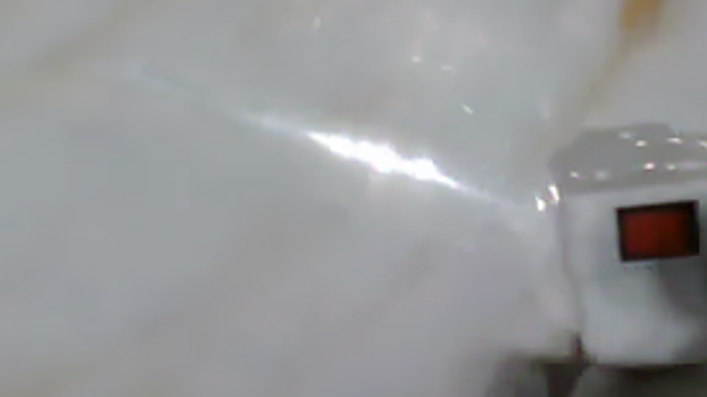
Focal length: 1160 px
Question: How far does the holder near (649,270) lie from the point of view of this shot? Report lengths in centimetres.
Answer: About 26.0 centimetres

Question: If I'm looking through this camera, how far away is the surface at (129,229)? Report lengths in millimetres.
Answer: About 351 millimetres

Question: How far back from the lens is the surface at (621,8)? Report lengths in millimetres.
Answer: About 331 millimetres

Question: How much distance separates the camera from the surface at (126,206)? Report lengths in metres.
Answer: About 0.351 metres

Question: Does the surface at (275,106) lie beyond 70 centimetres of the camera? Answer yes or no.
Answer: No

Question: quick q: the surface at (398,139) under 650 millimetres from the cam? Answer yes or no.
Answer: Yes

